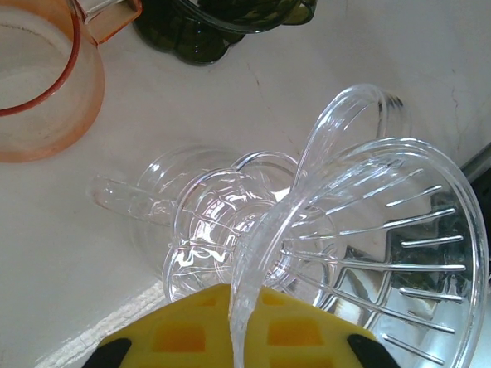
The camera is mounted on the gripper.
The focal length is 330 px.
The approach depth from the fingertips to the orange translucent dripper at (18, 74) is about 14.0 cm.
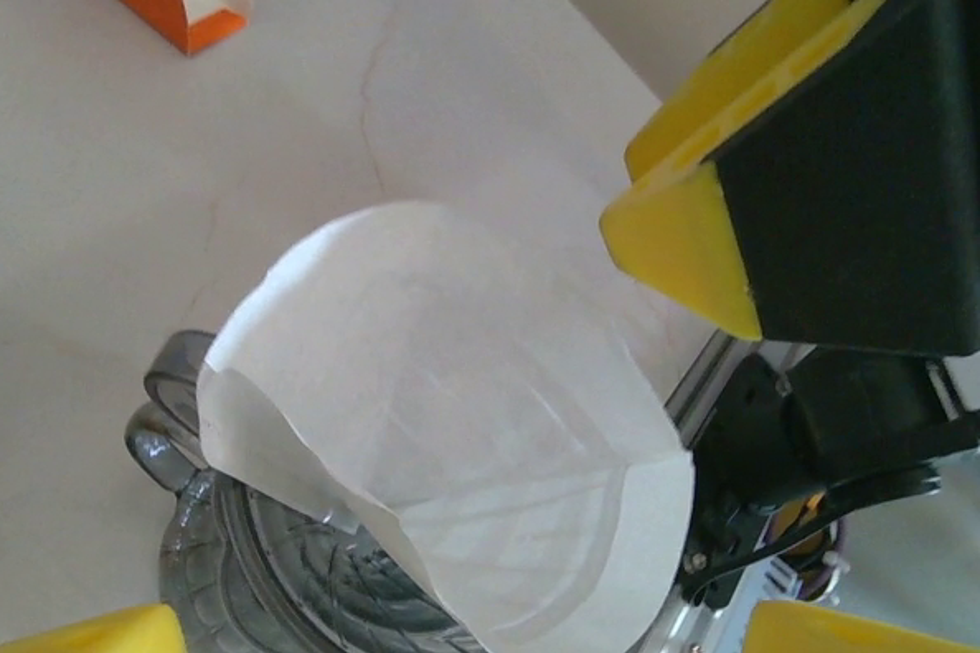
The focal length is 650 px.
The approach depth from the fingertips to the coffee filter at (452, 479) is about 8.6 cm.
